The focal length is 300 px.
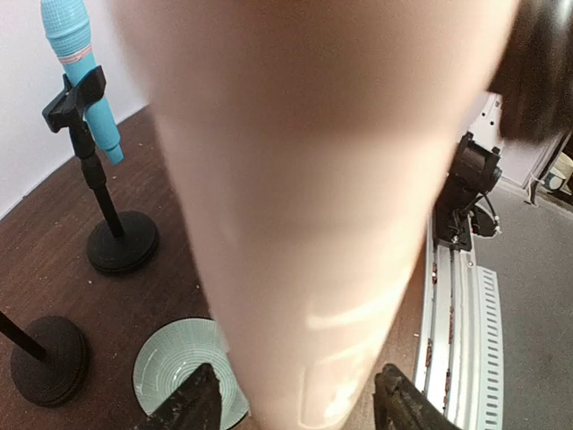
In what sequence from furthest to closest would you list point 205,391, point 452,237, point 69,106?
point 452,237
point 69,106
point 205,391

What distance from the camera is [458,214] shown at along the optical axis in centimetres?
46.7

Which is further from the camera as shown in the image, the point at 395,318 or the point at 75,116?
the point at 395,318

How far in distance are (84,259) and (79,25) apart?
30.1cm

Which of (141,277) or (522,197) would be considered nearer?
(141,277)

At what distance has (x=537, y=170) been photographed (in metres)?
0.554

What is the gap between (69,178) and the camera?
46.4 cm

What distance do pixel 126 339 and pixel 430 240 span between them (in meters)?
0.447

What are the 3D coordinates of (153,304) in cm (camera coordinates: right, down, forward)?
(-16.8, 9.5, 32.4)

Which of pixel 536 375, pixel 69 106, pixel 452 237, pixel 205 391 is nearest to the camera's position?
pixel 205 391

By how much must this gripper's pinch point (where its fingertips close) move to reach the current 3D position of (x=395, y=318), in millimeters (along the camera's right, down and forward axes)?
(123, 63, 252)

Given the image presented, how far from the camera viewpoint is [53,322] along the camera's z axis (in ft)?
0.872

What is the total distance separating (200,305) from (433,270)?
32.2 cm

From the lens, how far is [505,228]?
0.485m

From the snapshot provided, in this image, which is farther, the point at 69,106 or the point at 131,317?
the point at 131,317

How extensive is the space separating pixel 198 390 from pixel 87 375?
289 mm

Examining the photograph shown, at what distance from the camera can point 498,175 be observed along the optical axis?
1.266ft

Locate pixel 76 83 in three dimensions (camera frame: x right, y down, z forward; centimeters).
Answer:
(-21.8, -14.0, 22.5)

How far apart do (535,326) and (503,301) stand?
7.2cm

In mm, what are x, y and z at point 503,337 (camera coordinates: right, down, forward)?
(288, 156, 326)

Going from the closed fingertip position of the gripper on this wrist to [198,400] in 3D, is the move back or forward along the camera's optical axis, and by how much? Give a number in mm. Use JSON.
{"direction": "back", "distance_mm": 21}

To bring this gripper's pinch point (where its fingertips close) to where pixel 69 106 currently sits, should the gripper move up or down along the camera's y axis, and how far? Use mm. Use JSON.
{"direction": "up", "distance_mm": 160}

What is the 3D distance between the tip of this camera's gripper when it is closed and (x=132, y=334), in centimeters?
28.1

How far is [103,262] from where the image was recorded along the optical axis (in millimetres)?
336

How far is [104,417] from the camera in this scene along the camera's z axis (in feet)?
0.727

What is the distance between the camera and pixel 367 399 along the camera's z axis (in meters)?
0.272

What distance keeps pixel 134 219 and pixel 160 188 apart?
0.090 metres
